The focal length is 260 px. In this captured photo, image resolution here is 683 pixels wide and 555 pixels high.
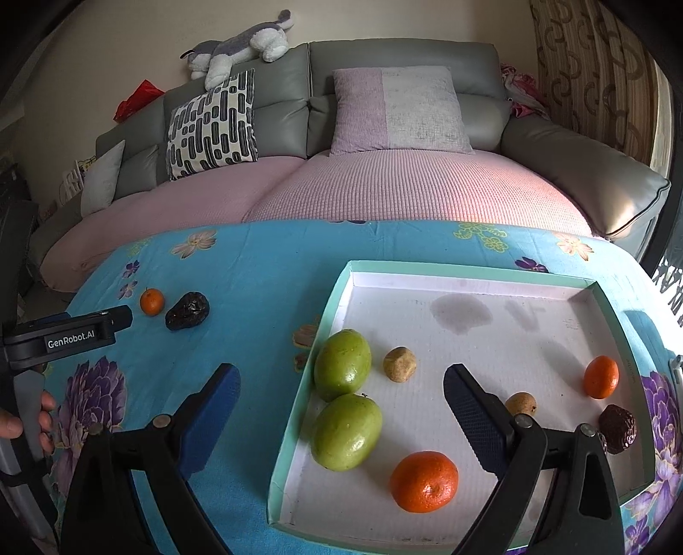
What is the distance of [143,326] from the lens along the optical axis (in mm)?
255

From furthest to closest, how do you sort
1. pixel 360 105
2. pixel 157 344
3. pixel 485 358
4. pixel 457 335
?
pixel 360 105, pixel 157 344, pixel 457 335, pixel 485 358

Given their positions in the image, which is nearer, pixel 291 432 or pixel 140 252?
pixel 291 432

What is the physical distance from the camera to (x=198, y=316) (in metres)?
0.24

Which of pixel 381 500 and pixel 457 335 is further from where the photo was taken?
pixel 457 335

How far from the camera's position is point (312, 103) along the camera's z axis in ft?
2.55

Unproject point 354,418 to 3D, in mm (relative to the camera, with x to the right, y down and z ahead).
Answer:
(8, 69, 133)

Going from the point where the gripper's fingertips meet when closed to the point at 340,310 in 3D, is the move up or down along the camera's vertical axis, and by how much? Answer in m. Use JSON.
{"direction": "up", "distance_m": 0.021}

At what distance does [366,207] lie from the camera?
410mm

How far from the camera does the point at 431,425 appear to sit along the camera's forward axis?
0.506 ft

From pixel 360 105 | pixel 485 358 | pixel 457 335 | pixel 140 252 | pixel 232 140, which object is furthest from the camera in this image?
pixel 232 140

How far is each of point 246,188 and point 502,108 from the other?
3.019 feet

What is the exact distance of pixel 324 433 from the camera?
13.0cm

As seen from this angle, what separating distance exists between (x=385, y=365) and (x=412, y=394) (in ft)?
0.10

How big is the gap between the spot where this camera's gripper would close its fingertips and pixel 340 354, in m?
0.04

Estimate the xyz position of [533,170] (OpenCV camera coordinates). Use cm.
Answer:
(54.4, -34.6, 52.7)

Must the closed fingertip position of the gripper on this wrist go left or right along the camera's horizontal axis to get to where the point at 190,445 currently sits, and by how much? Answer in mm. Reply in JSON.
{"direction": "left", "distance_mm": 47}

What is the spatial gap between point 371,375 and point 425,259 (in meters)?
0.15

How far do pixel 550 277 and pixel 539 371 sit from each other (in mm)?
102

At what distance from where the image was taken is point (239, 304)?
26.5cm

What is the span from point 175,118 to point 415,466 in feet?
3.90

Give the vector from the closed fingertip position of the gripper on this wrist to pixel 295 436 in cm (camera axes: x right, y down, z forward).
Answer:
(-2.9, 5.2, 1.5)

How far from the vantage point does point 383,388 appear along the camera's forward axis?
0.18 metres

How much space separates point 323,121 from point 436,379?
900 millimetres

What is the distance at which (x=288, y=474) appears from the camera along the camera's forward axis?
0.13 meters

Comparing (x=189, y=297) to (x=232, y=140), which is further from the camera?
(x=232, y=140)

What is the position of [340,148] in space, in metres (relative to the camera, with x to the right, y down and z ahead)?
(-0.001, -0.402, 0.647)
